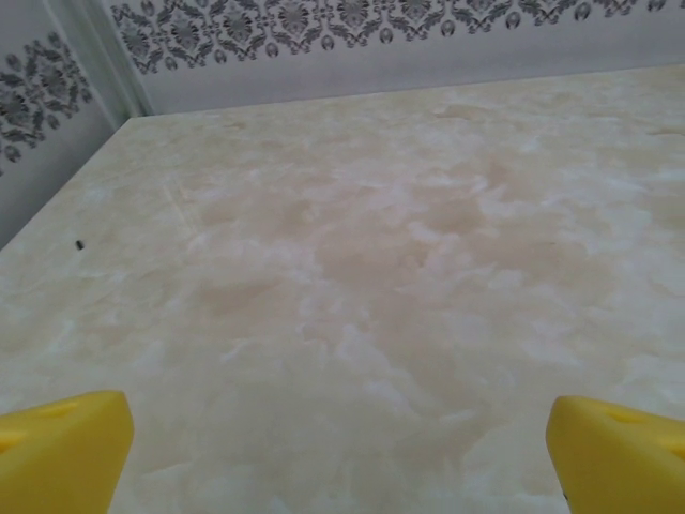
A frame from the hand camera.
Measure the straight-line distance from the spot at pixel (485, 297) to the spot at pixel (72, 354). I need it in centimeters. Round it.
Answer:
Roughly 24 centimeters in a straight line.
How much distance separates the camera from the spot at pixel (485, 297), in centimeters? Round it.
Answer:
Roughly 23 centimeters.
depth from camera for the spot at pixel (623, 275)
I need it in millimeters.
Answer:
Its depth is about 221 millimeters.
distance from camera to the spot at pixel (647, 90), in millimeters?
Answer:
That's 345 millimeters.
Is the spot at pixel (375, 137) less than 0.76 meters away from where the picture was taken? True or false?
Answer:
true
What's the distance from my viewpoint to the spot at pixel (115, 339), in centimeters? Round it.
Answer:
Around 25 centimeters.
